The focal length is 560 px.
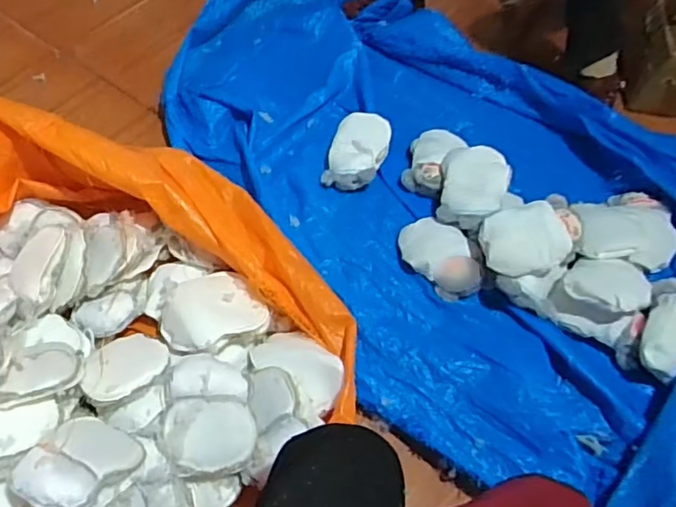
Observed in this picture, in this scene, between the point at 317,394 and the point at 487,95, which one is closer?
the point at 317,394

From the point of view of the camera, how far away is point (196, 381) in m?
0.808

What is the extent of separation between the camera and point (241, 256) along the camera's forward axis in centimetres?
93.5

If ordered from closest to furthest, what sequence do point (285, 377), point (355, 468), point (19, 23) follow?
1. point (355, 468)
2. point (285, 377)
3. point (19, 23)

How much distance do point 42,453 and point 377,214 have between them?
2.554 feet

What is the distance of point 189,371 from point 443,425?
44.0 cm

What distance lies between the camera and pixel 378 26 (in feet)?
4.646

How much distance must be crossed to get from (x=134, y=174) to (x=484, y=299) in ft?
2.207

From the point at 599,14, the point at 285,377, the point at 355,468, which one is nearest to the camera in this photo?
the point at 355,468

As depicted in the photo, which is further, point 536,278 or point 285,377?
point 536,278

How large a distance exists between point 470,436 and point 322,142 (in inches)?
26.55

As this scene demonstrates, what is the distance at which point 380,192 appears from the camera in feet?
3.971

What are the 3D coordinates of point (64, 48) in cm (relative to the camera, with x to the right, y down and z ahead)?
(-74.0, -55.6, 140.7)

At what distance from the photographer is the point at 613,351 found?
1068 millimetres

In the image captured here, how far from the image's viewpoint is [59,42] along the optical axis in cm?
142.1

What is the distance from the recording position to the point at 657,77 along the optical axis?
4.129 ft

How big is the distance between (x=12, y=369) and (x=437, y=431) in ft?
2.296

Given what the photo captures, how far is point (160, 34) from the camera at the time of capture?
57.67 inches

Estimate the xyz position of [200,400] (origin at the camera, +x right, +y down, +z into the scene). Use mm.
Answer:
(-207, 219, 797)

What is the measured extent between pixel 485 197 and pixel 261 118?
1.681 feet

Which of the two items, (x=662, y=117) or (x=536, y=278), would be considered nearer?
(x=536, y=278)

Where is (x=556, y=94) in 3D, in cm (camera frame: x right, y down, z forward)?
(43.6, -32.8, 128.5)

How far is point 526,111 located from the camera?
53.52 inches
